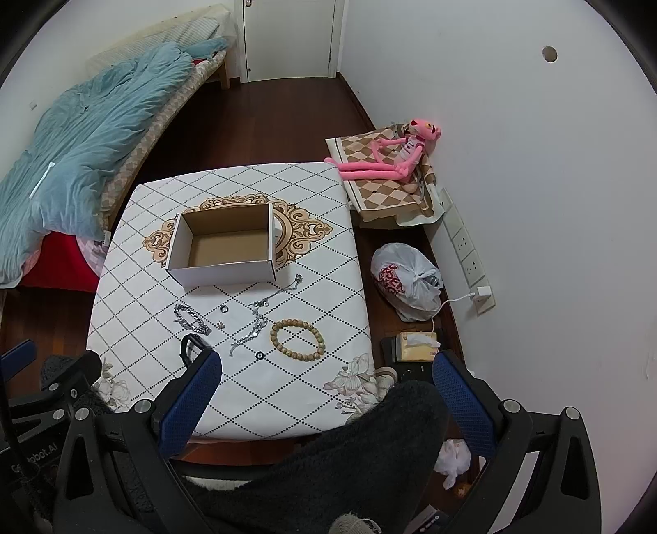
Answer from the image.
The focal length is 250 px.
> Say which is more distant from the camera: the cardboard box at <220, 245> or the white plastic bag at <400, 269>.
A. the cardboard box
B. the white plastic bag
B
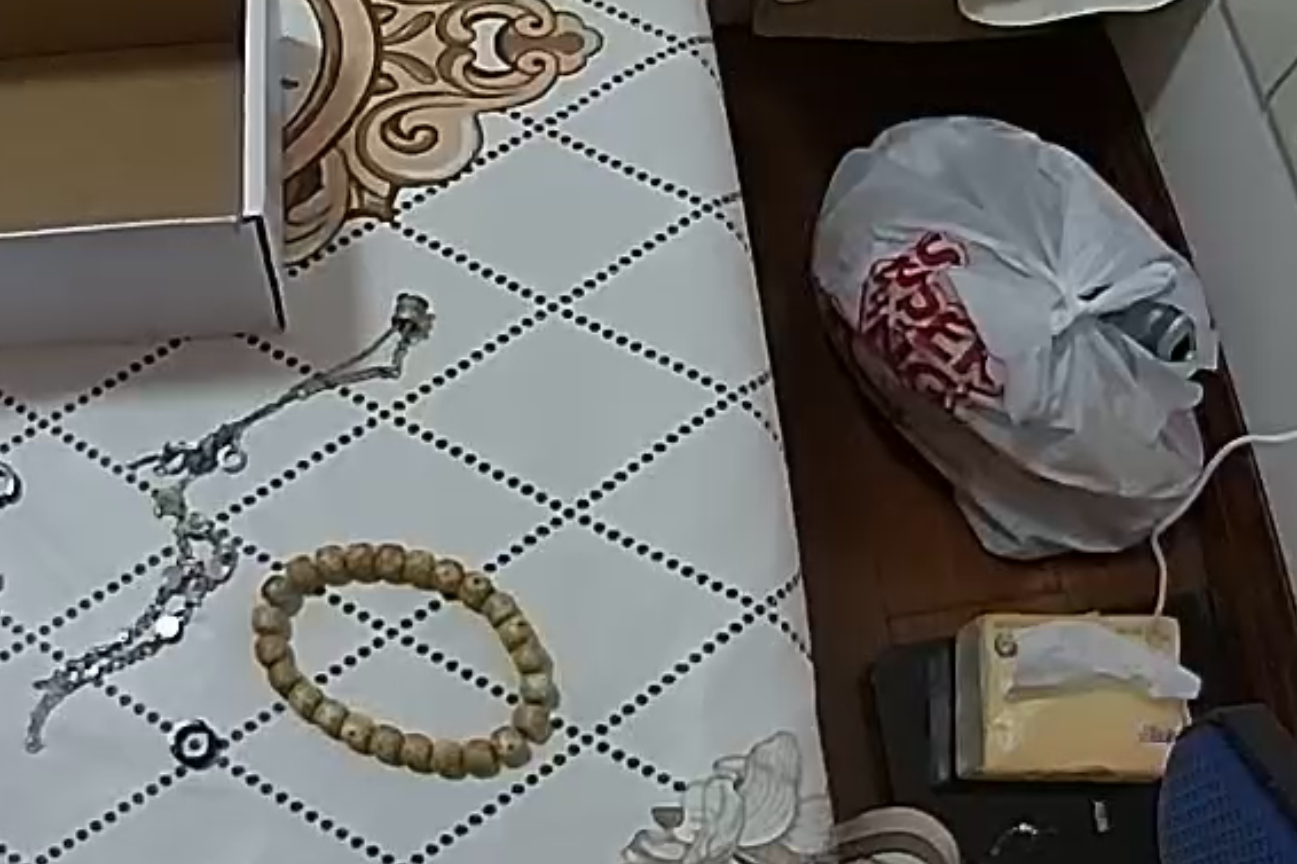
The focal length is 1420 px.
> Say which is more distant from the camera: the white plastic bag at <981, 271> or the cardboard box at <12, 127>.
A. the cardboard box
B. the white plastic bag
B
